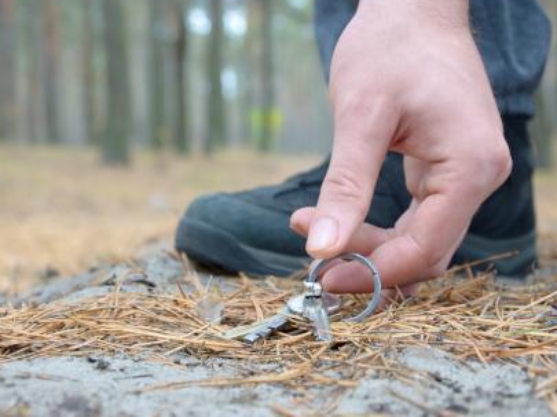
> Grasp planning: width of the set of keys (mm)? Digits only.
29
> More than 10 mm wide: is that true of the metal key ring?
Yes
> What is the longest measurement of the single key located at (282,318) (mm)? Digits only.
53
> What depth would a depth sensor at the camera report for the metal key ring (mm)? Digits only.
483
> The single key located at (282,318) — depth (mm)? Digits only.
489
